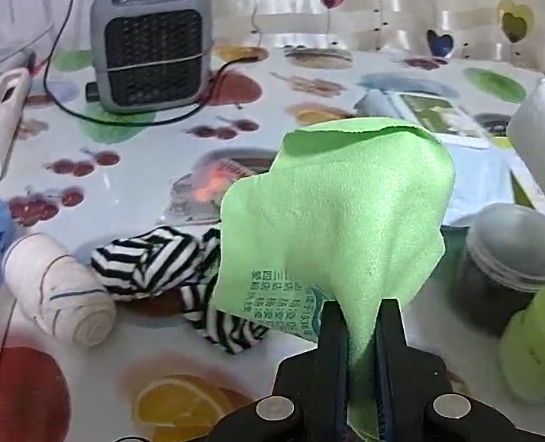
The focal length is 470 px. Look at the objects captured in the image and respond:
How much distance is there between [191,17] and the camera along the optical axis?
405 mm

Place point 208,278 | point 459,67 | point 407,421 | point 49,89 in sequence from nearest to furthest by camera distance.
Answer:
point 407,421
point 208,278
point 49,89
point 459,67

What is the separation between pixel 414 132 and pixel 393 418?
83mm

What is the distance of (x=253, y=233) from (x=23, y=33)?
726 mm

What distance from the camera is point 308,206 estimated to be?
0.13 meters

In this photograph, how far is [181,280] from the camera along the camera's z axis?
292mm

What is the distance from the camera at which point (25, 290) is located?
24.3 centimetres

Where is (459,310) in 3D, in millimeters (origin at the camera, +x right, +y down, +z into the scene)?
(121, 61, 289)

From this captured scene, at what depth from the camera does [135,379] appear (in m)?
0.25

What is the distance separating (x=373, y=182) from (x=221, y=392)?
171 millimetres

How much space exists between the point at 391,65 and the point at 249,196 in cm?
53.1

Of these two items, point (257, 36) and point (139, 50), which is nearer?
point (139, 50)

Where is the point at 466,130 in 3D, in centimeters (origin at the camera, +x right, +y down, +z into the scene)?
(14.9, -7.0, 33.8)

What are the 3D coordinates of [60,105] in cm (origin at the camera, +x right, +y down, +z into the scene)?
(-23.8, -12.1, 47.3)

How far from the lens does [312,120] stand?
46.8 cm

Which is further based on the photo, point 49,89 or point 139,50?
point 49,89

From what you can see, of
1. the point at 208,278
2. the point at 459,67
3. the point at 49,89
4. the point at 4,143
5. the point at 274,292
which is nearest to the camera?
the point at 274,292

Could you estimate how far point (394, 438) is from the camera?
2.87 inches

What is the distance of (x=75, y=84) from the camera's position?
20.31 inches

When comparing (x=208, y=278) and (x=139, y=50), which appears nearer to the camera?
(x=208, y=278)

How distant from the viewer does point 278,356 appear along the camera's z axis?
0.874 feet

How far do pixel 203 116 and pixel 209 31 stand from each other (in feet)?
0.28

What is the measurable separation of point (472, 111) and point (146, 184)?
1.244 feet
